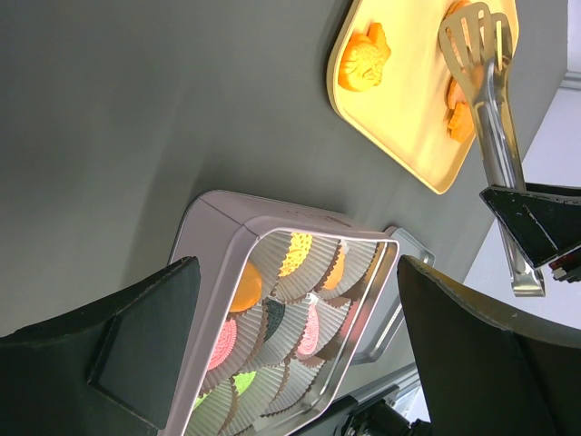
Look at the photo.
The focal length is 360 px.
Would going 10cm forward take the gripper's fingertips beyond the yellow tray at pixel [402, 115]? Write 1 for yes and 0 for no.
=> 0
What sideways direction in this view does the yellow tray at pixel [402, 115] need to be moved for it to be in line with the gripper?
=> Left
In terms of the image's left and right, which way does the pink cookie at pixel [227, 340] go to reach the yellow tray at pixel [402, 115]?
=> Right
To be placed on the yellow tray at pixel [402, 115], does the pink cookie at pixel [227, 340] have to go down or up in the frame?
=> Up
